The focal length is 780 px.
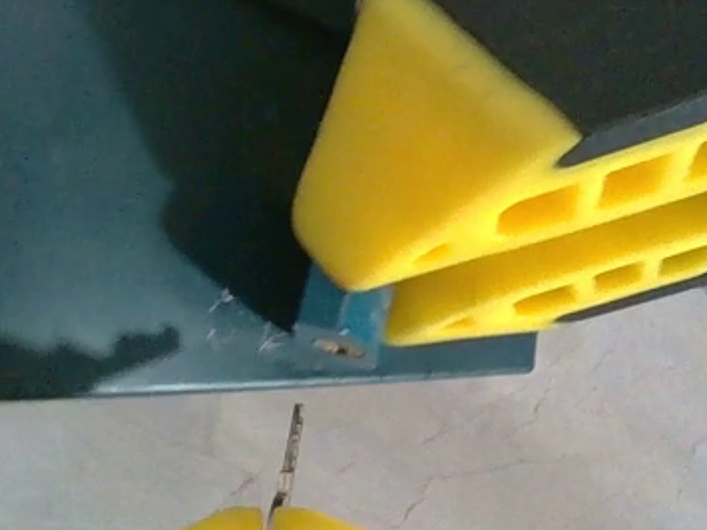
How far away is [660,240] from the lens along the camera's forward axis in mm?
123

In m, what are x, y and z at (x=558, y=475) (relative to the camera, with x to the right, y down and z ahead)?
(0.091, 0.094, 0.361)

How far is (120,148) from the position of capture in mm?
97

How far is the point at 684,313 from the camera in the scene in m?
0.577

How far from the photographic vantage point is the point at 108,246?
0.317ft

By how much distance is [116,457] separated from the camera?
0.240 meters

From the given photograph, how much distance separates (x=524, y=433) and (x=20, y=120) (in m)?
0.321

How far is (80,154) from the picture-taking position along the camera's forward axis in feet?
0.304

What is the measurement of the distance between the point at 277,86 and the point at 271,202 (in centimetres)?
1.7

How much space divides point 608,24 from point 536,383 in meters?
0.337

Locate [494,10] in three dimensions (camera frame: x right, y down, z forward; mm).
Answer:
(16, -29, 90)

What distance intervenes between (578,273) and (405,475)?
0.654 ft

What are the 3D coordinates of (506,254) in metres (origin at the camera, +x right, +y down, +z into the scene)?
(0.024, -0.002, 0.127)

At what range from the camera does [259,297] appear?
0.117 meters

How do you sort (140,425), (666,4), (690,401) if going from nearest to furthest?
(666,4), (140,425), (690,401)

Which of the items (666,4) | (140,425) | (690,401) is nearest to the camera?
(666,4)

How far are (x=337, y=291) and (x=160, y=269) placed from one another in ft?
0.082

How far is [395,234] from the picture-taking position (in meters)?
0.101

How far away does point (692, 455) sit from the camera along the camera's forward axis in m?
0.439

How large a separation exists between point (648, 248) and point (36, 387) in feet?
0.295

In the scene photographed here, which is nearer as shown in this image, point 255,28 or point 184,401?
point 255,28

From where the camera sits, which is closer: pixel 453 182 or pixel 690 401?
pixel 453 182

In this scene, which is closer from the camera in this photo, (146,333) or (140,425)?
(146,333)
